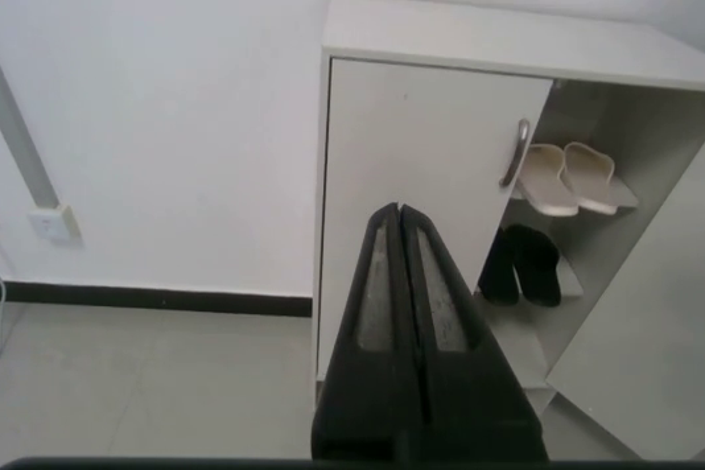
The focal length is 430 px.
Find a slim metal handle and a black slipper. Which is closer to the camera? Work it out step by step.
Slim metal handle: at (507, 178), depth: about 49.1 cm
Black slipper: at (534, 251), depth: about 76.4 cm
Depths: 49.1 < 76.4
Closer to the camera: slim metal handle
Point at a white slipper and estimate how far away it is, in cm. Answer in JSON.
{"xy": [590, 167], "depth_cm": 62.2}
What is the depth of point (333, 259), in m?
0.56
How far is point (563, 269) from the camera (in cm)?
76.8
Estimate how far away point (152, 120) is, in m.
0.71
